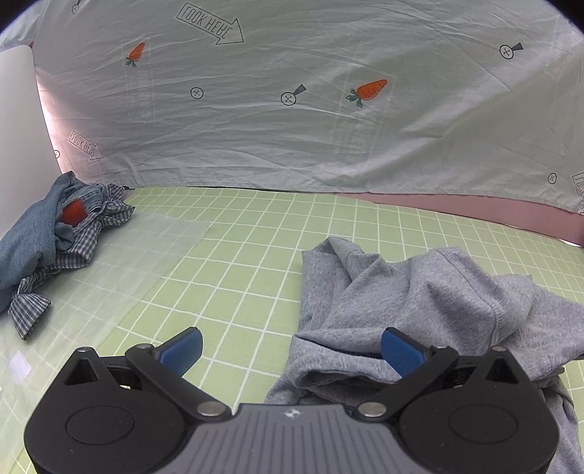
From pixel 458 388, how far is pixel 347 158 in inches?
18.50

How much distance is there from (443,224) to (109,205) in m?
0.624

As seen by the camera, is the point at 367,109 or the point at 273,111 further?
the point at 273,111

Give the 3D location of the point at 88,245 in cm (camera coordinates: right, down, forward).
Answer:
(-34.5, -3.5, 37.1)

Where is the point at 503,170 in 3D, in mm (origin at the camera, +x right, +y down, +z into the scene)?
(422, -190, 394)

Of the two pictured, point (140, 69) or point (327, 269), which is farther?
point (140, 69)

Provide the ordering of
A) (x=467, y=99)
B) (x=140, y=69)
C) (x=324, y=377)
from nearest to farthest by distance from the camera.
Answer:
(x=324, y=377), (x=467, y=99), (x=140, y=69)

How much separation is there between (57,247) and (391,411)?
1.620 ft

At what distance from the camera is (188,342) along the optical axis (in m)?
0.118

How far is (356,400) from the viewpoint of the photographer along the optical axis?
0.632ft

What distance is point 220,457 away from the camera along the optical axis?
44mm

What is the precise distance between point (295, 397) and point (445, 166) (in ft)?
1.535

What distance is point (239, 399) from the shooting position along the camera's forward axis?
0.219m

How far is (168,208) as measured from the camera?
49.8 cm

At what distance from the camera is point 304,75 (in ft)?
1.257

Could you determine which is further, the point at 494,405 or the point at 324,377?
the point at 324,377

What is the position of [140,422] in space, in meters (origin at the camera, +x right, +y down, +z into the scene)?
(-0.036, 0.037, 0.050)

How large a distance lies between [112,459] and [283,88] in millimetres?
516

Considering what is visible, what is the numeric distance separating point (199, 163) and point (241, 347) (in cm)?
45.1

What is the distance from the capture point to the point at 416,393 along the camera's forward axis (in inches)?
2.56

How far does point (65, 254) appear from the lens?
1.146 feet

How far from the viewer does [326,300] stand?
27.2 centimetres

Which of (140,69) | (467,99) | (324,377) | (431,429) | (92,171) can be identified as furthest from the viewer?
(92,171)
